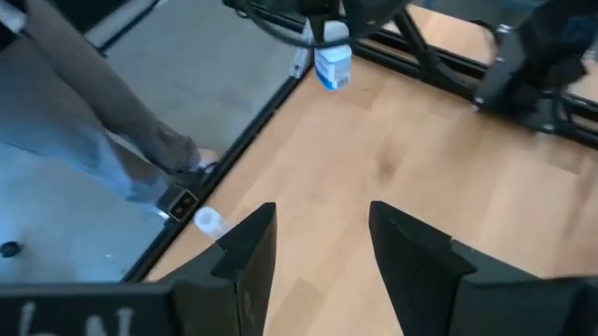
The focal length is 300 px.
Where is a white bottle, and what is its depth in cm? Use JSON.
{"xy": [210, 223], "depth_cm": 41.7}
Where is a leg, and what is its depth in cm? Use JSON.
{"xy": [71, 46], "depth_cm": 79.2}
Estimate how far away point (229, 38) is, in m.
1.844
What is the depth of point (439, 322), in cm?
6.6
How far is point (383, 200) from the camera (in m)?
0.467
